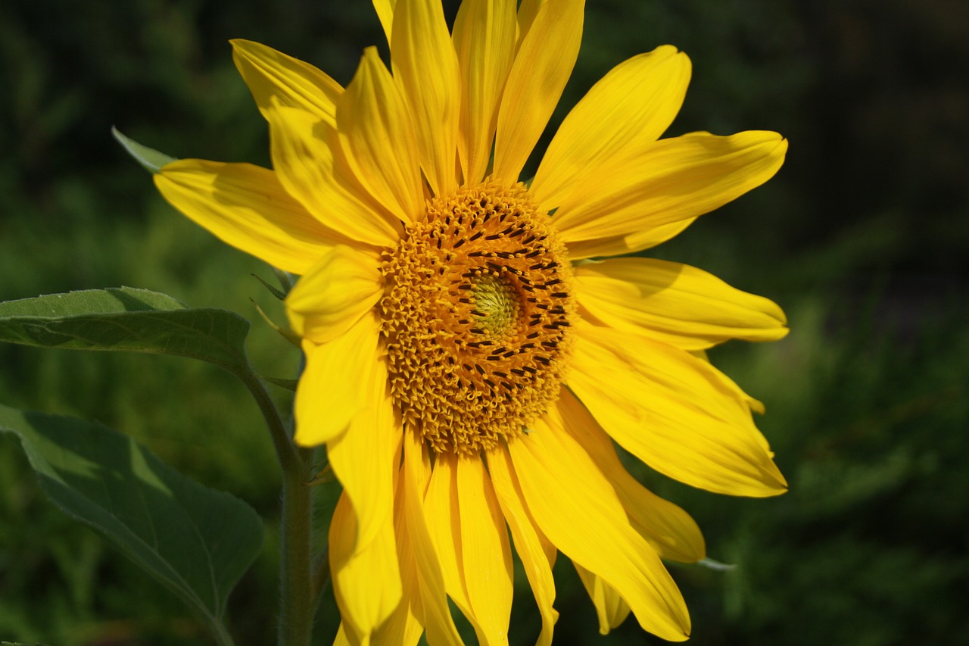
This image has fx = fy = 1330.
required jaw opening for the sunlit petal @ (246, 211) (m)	0.022
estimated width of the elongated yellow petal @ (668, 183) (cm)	2.6
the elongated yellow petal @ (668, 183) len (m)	0.079
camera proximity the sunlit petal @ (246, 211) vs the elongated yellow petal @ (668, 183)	sunlit petal
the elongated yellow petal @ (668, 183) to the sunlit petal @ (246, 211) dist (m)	0.141
